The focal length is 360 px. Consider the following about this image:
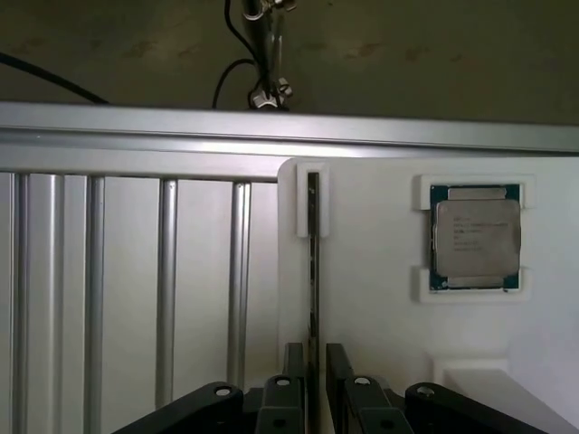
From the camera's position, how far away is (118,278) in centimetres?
19.5

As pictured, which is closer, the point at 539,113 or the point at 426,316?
the point at 426,316

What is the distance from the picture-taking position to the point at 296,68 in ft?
3.449

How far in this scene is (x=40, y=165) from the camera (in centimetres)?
19.0

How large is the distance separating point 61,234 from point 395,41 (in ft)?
3.658

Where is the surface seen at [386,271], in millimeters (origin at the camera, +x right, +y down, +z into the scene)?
(51, 26, 186)

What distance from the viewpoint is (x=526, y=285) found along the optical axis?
0.178 meters

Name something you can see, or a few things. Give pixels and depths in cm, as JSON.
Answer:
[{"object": "ram", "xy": [311, 263], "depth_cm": 18.3}, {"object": "white holder", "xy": [381, 298], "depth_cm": 18.6}, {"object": "processor", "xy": [476, 237], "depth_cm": 17.2}]

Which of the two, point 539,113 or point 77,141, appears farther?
point 539,113

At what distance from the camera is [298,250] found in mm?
186

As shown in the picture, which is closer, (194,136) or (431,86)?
(194,136)

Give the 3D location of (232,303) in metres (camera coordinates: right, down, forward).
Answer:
(-0.031, 0.045, 0.196)

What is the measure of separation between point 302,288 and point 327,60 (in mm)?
1013

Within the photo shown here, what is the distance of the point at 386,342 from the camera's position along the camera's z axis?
187 millimetres

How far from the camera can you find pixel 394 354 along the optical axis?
0.614 feet

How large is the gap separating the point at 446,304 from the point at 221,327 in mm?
122

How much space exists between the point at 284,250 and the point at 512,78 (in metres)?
1.192

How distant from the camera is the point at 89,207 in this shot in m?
0.194
